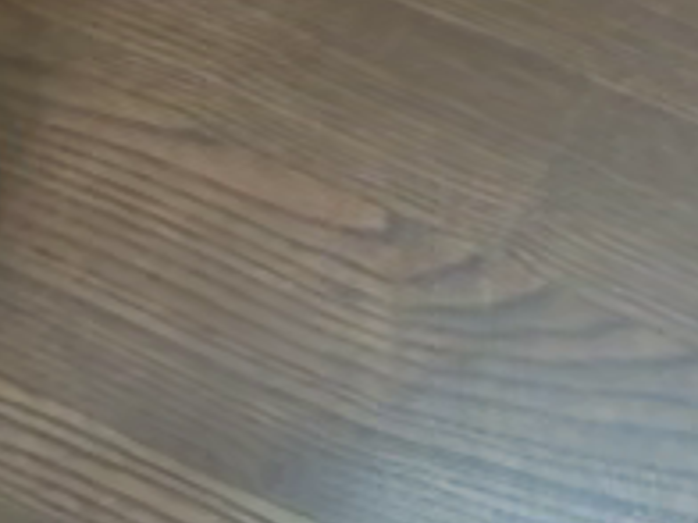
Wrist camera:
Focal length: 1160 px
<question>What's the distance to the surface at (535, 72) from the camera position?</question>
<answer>19 inches.</answer>
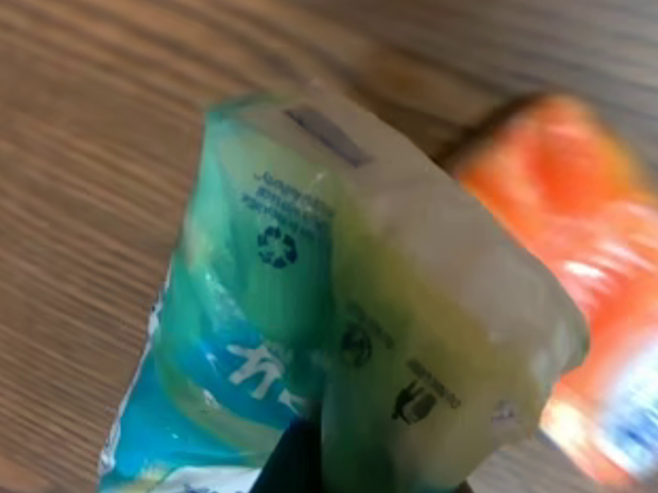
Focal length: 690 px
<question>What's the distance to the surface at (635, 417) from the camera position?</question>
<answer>6 inches.</answer>
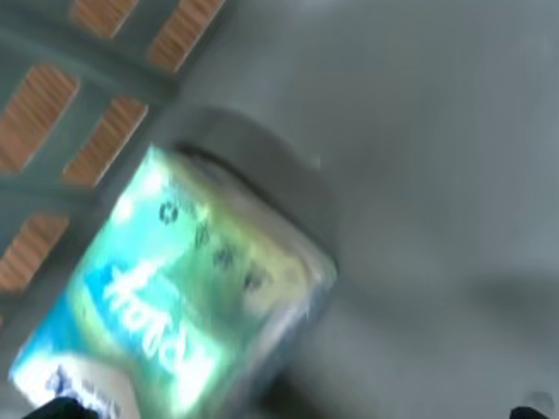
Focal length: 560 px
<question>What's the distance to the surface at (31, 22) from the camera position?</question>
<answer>4 inches.</answer>
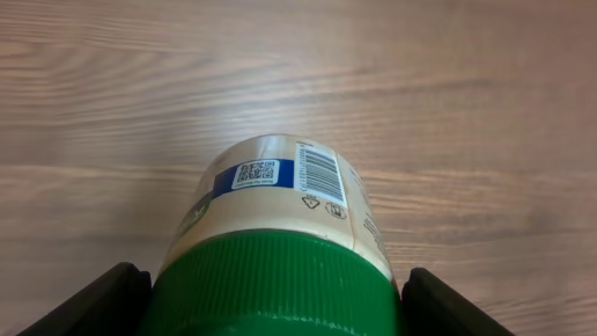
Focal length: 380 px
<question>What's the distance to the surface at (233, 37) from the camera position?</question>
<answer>16 inches.</answer>
